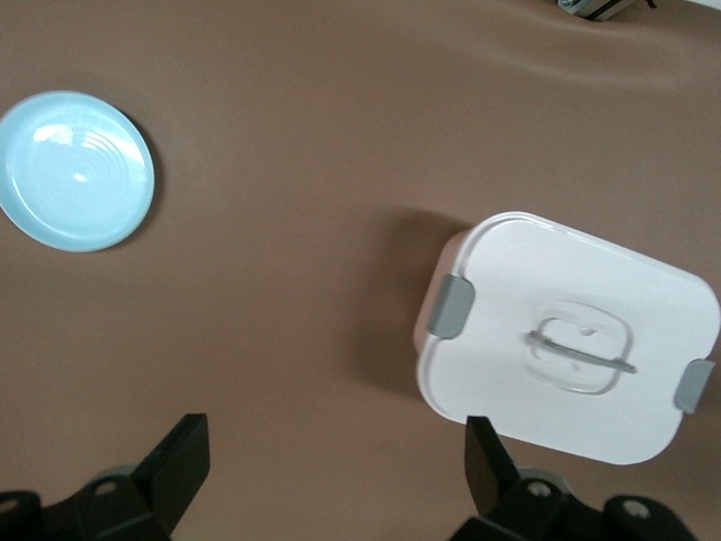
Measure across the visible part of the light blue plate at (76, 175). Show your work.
Real size: about 18.7 cm
Edges: (77, 92), (77, 250)
Size in pixels = 250 - 92 = 158 px
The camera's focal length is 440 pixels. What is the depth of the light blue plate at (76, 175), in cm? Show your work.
Distance from the camera = focal length * real size / size in pixels = 440 * 18.7 / 158 = 52.1 cm
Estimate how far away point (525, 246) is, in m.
0.454
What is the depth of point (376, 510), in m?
0.645
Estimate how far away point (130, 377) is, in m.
0.577
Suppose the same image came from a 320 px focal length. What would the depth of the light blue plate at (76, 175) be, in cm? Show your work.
Distance from the camera = focal length * real size / size in pixels = 320 * 18.7 / 158 = 37.9 cm
